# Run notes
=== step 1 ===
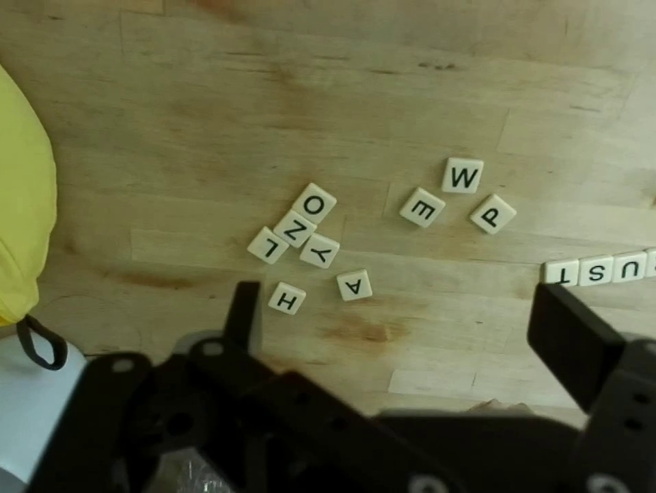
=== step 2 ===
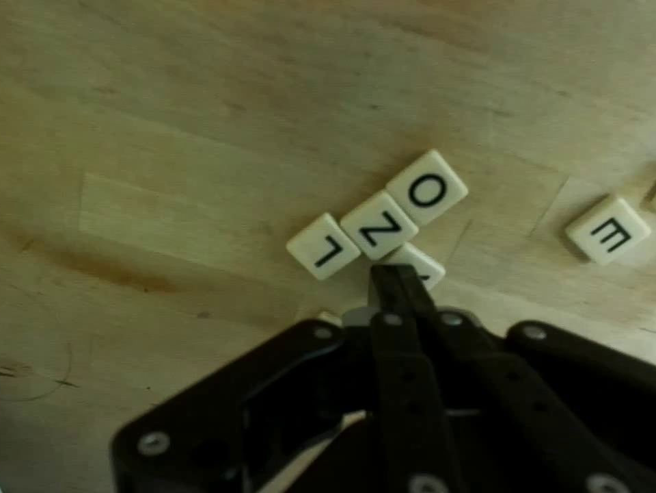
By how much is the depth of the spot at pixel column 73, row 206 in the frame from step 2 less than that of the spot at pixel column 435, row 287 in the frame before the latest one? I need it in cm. 15.2 cm.
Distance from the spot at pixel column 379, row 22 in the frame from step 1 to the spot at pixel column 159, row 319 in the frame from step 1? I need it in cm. 22.1 cm.
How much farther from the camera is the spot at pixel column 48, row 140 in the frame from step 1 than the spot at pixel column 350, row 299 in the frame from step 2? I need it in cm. 7.2 cm.
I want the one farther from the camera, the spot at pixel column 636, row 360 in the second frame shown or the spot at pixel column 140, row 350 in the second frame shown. The spot at pixel column 140, row 350 in the second frame shown.
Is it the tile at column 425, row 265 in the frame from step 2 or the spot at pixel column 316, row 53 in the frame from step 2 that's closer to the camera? The spot at pixel column 316, row 53 in the frame from step 2.
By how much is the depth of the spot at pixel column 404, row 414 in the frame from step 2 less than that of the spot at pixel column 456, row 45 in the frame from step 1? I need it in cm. 15.4 cm.
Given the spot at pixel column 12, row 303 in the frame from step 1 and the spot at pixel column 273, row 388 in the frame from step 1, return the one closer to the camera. The spot at pixel column 273, row 388 in the frame from step 1.
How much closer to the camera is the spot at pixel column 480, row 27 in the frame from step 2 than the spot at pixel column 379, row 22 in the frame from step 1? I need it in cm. 9.7 cm.
